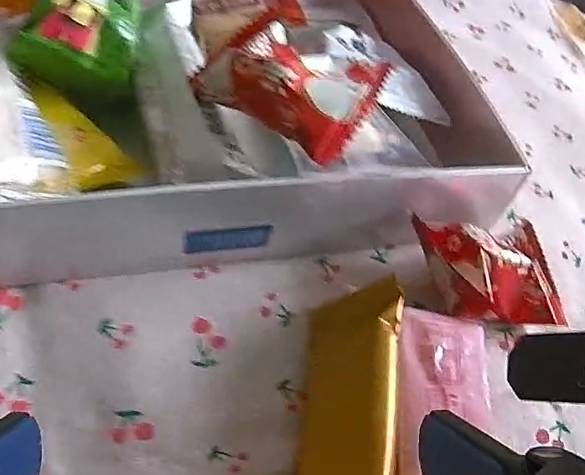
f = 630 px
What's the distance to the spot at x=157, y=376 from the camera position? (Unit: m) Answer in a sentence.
The camera sees the spot at x=157, y=376 at a depth of 0.204 m.

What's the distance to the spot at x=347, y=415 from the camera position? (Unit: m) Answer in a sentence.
The camera sees the spot at x=347, y=415 at a depth of 0.185 m.

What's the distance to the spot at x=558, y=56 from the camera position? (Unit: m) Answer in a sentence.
The camera sees the spot at x=558, y=56 at a depth of 0.405 m.

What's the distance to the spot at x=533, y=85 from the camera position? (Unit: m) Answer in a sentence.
The camera sees the spot at x=533, y=85 at a depth of 0.368 m.

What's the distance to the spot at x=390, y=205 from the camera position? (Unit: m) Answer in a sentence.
The camera sees the spot at x=390, y=205 at a depth of 0.234 m.

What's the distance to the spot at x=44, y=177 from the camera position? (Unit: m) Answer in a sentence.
The camera sees the spot at x=44, y=177 at a depth of 0.203 m.

